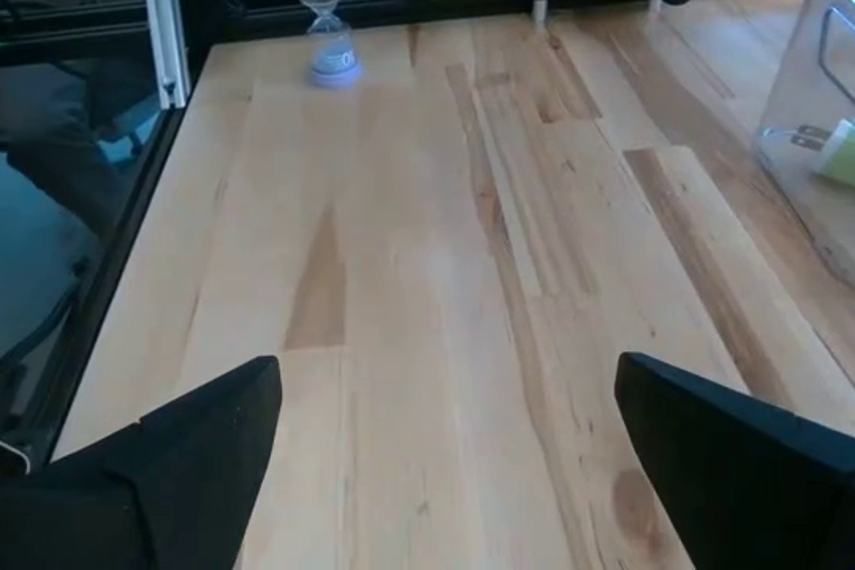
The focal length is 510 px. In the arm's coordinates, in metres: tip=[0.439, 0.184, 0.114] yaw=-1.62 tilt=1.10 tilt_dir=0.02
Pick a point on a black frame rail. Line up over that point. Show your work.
Black frame rail: at (133, 212)
Going straight down, the gripper lands at: (480, 537)
Gap right in the picture ≈ -0.208 m
Gap up in the picture ≈ 0.198 m
Picture right, in the arm's axes = (cos(yaw), sin(yaw)) = (cos(-1.62), sin(-1.62)) = (-0.049, -0.999)
Picture up, in the arm's axes = (-sin(yaw), cos(yaw)) = (0.999, -0.049)
Move = gap right · picture right + gap up · picture up = -0.208 · (-0.049, -0.999) + 0.198 · (0.999, -0.049) = (0.208, 0.198) m
New position = tip + move = (0.439, 0.184) + (0.208, 0.198) = (0.647, 0.382) m
Distance to move = √(0.208² + 0.198²) = 0.287 m
Lined up before the move (within 0.02 m)? 0.287 ≥ 0.02, so no
